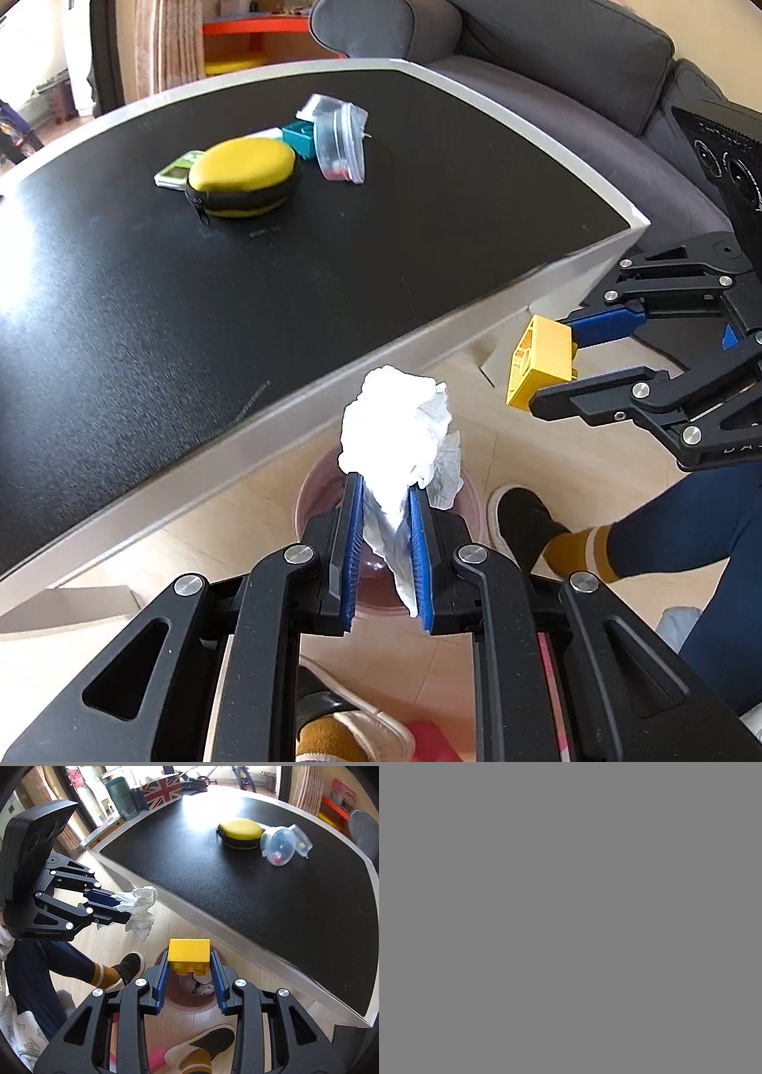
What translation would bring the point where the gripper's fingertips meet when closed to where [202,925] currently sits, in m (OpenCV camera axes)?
(0.016, -0.028, 0.058)

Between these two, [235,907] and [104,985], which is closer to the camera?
[235,907]

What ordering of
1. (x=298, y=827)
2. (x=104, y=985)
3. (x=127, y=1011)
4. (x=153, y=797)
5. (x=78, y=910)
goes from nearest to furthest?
1. (x=127, y=1011)
2. (x=78, y=910)
3. (x=298, y=827)
4. (x=153, y=797)
5. (x=104, y=985)

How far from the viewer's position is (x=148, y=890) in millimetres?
139

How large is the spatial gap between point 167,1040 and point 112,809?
318.9 centimetres

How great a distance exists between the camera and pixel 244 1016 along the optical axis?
0.173 feet

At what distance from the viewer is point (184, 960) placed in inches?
4.11

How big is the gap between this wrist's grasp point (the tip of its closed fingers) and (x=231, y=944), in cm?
6.4

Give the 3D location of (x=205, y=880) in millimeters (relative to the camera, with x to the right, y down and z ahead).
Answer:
(20, -50, 184)

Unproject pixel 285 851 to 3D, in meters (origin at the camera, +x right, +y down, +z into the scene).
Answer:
(0.142, -0.099, 0.163)

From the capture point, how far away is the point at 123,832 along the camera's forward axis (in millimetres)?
308

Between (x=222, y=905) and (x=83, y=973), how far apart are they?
1.480 ft

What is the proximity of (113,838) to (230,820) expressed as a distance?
301 mm

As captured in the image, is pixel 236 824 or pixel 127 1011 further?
pixel 236 824

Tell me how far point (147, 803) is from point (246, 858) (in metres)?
0.372

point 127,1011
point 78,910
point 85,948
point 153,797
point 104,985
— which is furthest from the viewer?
point 85,948

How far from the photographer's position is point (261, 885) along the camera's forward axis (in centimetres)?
16.7

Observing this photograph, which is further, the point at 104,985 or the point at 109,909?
the point at 104,985

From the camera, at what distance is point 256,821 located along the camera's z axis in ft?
0.790

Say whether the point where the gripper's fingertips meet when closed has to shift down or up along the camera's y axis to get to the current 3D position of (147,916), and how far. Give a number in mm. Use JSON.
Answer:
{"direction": "up", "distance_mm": 40}

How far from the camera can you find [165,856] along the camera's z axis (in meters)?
0.221

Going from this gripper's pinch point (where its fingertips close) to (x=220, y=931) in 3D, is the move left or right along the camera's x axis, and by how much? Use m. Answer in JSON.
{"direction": "right", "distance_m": 0.034}

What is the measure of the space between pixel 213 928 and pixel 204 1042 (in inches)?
18.07

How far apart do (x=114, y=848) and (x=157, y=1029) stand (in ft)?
2.142

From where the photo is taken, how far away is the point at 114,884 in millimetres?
881

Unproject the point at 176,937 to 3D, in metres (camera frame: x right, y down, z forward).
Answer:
(-0.055, 0.078, 0.645)

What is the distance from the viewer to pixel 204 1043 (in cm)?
36.2
